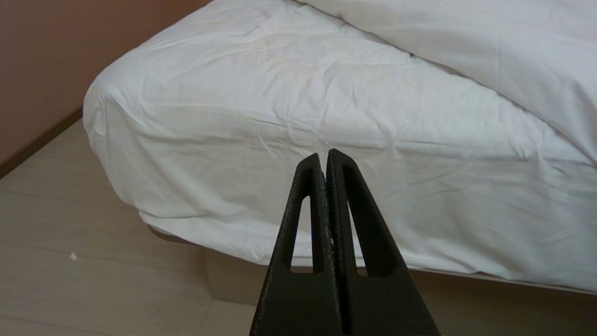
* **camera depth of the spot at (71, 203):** 1112 millimetres
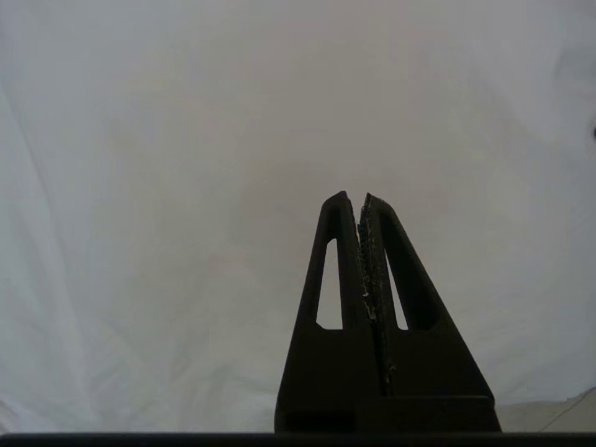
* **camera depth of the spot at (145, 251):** 222 millimetres
